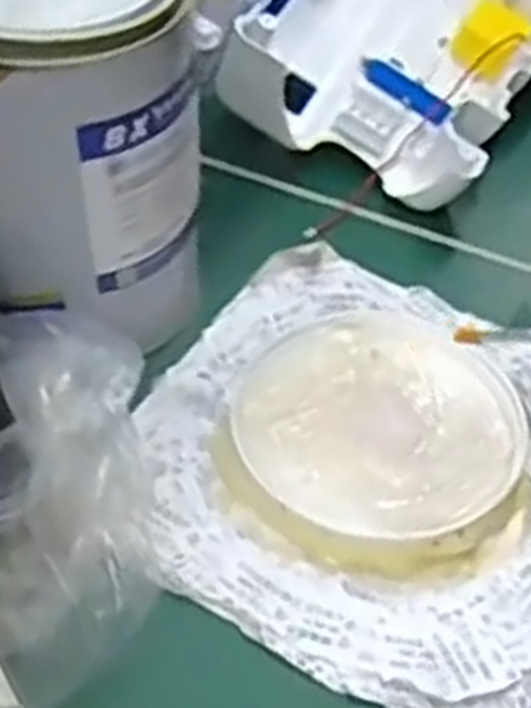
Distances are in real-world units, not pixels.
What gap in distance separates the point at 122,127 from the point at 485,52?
0.933 feet

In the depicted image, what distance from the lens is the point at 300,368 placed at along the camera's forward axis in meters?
0.479

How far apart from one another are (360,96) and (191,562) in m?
0.285

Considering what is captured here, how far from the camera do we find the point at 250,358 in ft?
1.632

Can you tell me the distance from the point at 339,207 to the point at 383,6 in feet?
0.503

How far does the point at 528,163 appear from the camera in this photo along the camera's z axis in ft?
2.104

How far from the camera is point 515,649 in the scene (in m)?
0.399

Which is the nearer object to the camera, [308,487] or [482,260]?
[308,487]

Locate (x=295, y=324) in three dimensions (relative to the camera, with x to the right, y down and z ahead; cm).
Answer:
(1.3, -1.3, 51.5)

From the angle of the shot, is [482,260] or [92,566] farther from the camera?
[482,260]

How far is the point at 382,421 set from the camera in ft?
1.526

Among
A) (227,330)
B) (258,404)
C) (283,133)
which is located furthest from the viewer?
(283,133)

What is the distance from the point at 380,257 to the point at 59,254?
0.180 metres

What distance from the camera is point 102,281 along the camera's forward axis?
45.6cm

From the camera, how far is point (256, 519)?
1.441 ft

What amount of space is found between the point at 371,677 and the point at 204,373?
160 mm

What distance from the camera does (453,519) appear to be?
0.428 metres

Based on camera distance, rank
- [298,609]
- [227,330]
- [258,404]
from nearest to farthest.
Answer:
[298,609], [258,404], [227,330]

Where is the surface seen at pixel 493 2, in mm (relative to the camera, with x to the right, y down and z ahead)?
(128, -195, 661)

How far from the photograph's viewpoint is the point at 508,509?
44.2 cm

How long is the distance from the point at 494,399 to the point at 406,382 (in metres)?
0.038

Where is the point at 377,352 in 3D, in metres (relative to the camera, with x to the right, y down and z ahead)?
(0.049, 0.000, 0.491)

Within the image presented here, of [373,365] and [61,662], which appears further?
[373,365]
